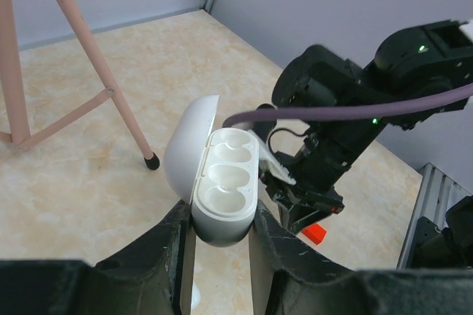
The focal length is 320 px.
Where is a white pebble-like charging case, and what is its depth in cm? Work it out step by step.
Pixel: (210, 164)
Endpoints: (184, 111), (249, 227)
Span in the image = √((249 − 184)² + (227 − 111)²) = 133 px
Actual span ≈ 5.4 cm
Depth = focal length × actual span / span in the image = 320 × 5.4 / 133 = 13.0 cm
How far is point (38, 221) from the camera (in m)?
0.369
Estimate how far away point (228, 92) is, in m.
0.664
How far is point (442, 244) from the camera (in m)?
0.506
